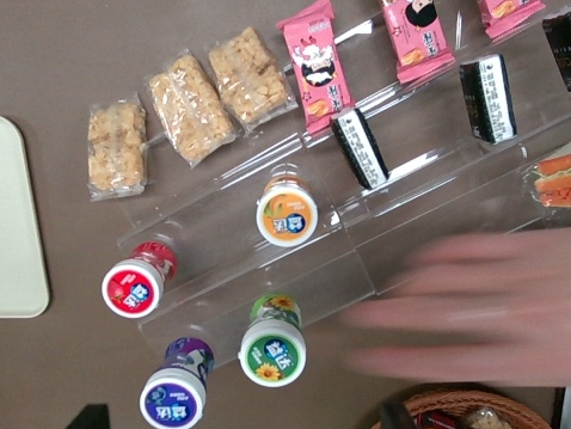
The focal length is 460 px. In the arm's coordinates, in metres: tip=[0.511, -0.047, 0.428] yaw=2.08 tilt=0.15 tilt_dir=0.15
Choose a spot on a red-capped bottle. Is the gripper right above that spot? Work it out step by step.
Red-capped bottle: pixel (133, 286)
Going straight down, the gripper lands at: (285, 227)
Error right in the image ~ -0.143 m
Error up in the image ~ -0.054 m
Image right, in the arm's axes = (cos(yaw), sin(yaw)) = (cos(2.08), sin(2.08)) = (-0.487, 0.873)
Image up, in the arm's axes = (-sin(yaw), cos(yaw)) = (-0.873, -0.487)
Move = error right * image right + error up * image up = -0.143 * (-0.487, 0.873) + (-0.054) * (-0.873, -0.487) = (0.117, -0.099) m
Target = tip + move = (0.511, -0.047) + (0.117, -0.099) = (0.628, -0.146) m
Length of the move = sqrt(0.117**2 + (-0.099)**2) = 0.153 m
Lined up (within 0.02 m)? 0.153 >= 0.02, so no
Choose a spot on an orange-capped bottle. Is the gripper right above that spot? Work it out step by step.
Orange-capped bottle: pixel (288, 218)
Going straight down, the gripper lands at: (285, 227)
Error right in the image ~ 0.004 m
Error up in the image ~ 0.009 m
Image right, in the arm's axes = (cos(yaw), sin(yaw)) = (cos(2.08), sin(2.08)) = (-0.487, 0.873)
Image up, in the arm's axes = (-sin(yaw), cos(yaw)) = (-0.873, -0.487)
Move = error right * image right + error up * image up = 0.004 * (-0.487, 0.873) + 0.009 * (-0.873, -0.487) = (-0.010, -0.001) m
Target = tip + move = (0.511, -0.047) + (-0.010, -0.001) = (0.501, -0.048) m
Length of the move = sqrt((-0.010)**2 + (-0.001)**2) = 0.010 m
Lined up (within 0.02 m)? 0.010 < 0.02, so yes
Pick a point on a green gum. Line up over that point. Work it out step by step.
Green gum: pixel (274, 349)
Going straight down, the gripper lands at: (285, 227)
Error right in the image ~ -0.007 m
Error up in the image ~ -0.088 m
Image right, in the arm's axes = (cos(yaw), sin(yaw)) = (cos(2.08), sin(2.08)) = (-0.487, 0.873)
Image up, in the arm's axes = (-sin(yaw), cos(yaw)) = (-0.873, -0.487)
Move = error right * image right + error up * image up = -0.007 * (-0.487, 0.873) + (-0.088) * (-0.873, -0.487) = (0.080, 0.037) m
Target = tip + move = (0.511, -0.047) + (0.080, 0.037) = (0.591, -0.010) m
Length of the move = sqrt(0.080**2 + 0.037**2) = 0.088 m
Lined up before the move (within 0.02 m)? 0.088 >= 0.02, so no
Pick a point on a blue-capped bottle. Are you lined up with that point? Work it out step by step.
Blue-capped bottle: pixel (175, 397)
Going straight down, the gripper lands at: (285, 227)
Error right in the image ~ -0.093 m
Error up in the image ~ -0.134 m
Image right, in the arm's axes = (cos(yaw), sin(yaw)) = (cos(2.08), sin(2.08)) = (-0.487, 0.873)
Image up, in the arm's axes = (-sin(yaw), cos(yaw)) = (-0.873, -0.487)
Move = error right * image right + error up * image up = -0.093 * (-0.487, 0.873) + (-0.134) * (-0.873, -0.487) = (0.162, -0.016) m
Target = tip + move = (0.511, -0.047) + (0.162, -0.016) = (0.673, -0.063) m
Length of the move = sqrt(0.162**2 + (-0.016)**2) = 0.163 m
Lined up (within 0.02 m)? 0.163 >= 0.02, so no
